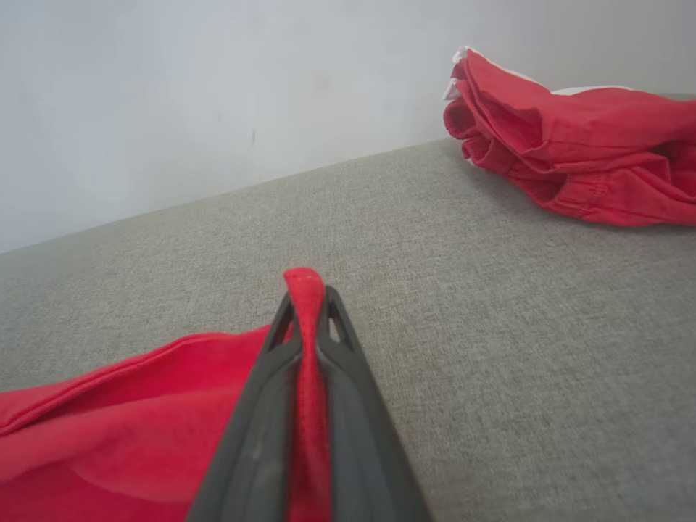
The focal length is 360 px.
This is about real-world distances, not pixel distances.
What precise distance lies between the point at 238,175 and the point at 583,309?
1.400 feet

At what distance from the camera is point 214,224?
268 millimetres

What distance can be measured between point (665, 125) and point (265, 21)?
36.5 cm

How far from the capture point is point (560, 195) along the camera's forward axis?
0.181 metres

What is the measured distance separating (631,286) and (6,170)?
662 mm

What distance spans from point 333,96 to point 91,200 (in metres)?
0.368

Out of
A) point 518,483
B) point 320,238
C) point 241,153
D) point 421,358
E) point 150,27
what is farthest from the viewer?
point 241,153

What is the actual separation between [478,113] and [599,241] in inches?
3.71

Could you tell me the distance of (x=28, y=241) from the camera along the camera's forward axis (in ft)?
1.667

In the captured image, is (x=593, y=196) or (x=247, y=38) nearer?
(x=593, y=196)

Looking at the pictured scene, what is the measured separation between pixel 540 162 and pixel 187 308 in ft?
0.640

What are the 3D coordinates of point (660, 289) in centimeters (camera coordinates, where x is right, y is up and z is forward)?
(12.9, -1.2, 15.4)

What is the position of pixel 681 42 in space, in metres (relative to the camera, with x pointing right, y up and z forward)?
(0.383, 0.251, 0.414)

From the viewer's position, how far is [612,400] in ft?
0.414

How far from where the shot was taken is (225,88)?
40.7 cm

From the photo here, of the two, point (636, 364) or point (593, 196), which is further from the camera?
point (593, 196)

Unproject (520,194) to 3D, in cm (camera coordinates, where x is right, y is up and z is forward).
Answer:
(10.2, 4.0, 22.0)

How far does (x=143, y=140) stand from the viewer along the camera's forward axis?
0.433 m

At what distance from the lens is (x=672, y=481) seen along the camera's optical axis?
4.23 inches

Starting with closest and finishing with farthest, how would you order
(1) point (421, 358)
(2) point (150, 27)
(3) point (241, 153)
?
1. (1) point (421, 358)
2. (2) point (150, 27)
3. (3) point (241, 153)

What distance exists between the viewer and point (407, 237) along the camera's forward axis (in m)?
0.207

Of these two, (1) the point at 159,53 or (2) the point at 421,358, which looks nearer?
(2) the point at 421,358

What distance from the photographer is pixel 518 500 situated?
0.363 ft
